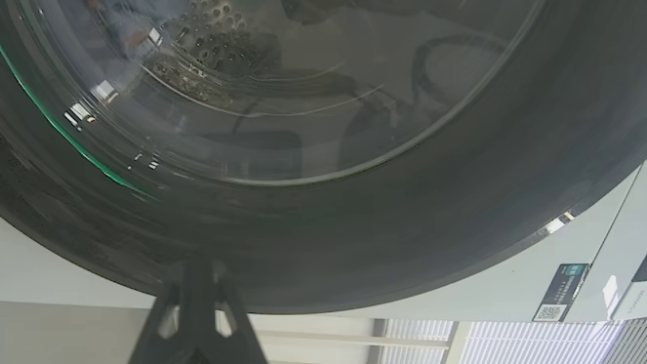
Checking: how far is the surface at (137, 50) from my camera right now?
1) 33.7 cm
2) 7.8 cm
3) 3.8 cm
4) 16.2 cm
Answer: 1) 33.7 cm
Tell me the distance from the camera to the surface at (104, 153).
1) 29.0 cm
2) 16.2 cm
Answer: 1) 29.0 cm
What is the depth value of the surface at (304, 91)?
1) 68.9 cm
2) 144.4 cm
3) 32.9 cm
Answer: 3) 32.9 cm
